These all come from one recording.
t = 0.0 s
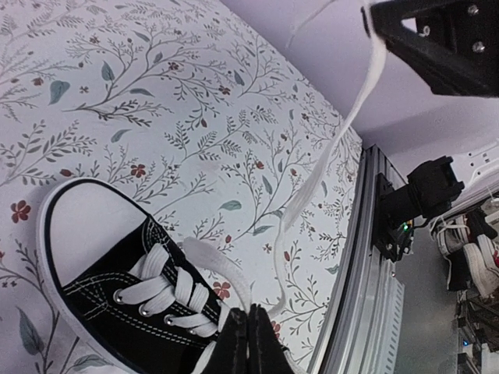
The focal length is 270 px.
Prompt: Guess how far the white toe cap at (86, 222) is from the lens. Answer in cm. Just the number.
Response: 13.3

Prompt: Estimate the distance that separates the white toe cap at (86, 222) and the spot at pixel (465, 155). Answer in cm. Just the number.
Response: 48.6

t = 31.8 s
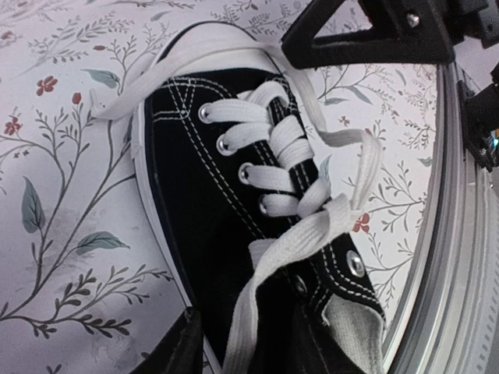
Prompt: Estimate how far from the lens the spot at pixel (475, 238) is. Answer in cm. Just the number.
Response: 20.3

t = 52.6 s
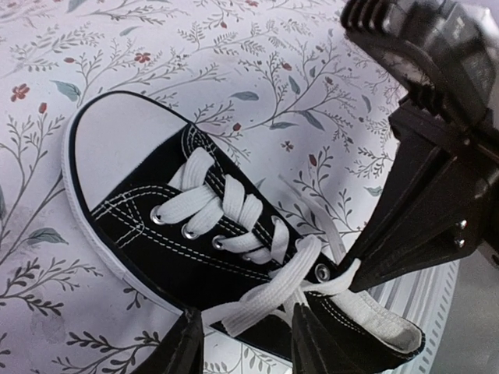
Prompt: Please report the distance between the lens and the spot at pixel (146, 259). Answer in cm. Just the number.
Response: 11.7

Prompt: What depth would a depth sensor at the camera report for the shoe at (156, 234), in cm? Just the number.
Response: 12.0

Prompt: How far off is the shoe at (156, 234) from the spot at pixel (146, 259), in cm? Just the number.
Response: 1.3

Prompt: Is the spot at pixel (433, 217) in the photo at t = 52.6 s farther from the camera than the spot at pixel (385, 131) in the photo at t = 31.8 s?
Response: no

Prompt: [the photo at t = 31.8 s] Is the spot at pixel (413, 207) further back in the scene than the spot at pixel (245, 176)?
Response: yes

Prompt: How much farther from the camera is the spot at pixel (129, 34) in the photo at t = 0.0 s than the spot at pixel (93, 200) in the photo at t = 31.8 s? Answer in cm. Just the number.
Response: 16.6

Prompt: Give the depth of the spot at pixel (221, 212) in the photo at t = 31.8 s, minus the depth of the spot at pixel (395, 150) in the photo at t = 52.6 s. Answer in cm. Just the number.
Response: -17.7

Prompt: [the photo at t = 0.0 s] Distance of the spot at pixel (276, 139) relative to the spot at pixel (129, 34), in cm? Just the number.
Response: 24.4

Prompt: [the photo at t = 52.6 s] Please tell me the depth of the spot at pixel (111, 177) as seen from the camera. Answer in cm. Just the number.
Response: 11.4

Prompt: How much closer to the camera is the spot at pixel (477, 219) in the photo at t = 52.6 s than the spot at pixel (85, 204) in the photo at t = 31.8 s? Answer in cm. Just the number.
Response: 2.9

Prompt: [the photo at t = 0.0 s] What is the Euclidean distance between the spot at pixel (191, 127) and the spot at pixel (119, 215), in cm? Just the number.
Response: 15.1

